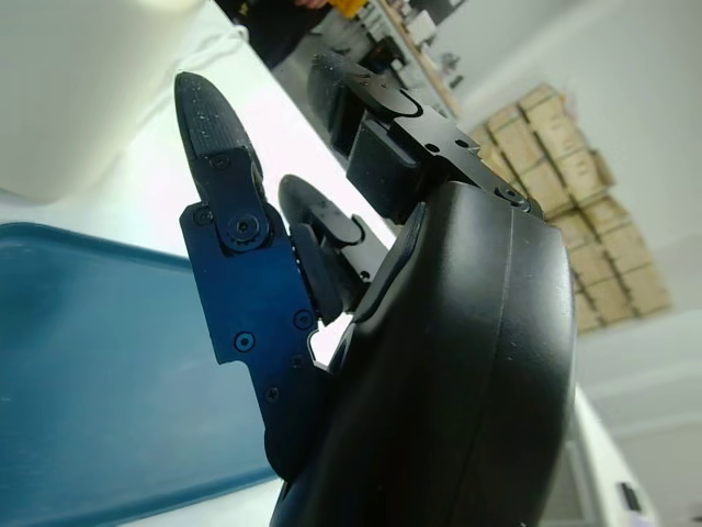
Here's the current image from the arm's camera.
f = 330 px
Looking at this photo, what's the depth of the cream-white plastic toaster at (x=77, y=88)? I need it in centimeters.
16.0 cm
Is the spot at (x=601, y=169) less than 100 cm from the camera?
no
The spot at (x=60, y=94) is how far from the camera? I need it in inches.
6.3 in
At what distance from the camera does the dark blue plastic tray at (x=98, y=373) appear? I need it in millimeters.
202 mm
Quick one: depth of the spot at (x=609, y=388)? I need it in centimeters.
320.6 cm
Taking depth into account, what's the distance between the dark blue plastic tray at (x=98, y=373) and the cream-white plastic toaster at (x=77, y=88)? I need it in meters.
0.162 m
